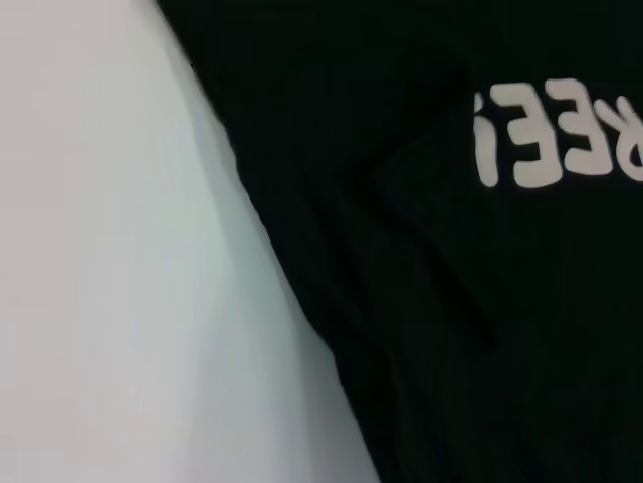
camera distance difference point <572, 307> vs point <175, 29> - 5 cm
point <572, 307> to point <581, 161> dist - 8 cm
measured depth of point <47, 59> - 20 cm
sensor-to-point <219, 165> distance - 22 cm
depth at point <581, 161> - 32 cm
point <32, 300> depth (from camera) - 18 cm
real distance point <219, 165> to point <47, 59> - 6 cm
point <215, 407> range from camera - 20 cm
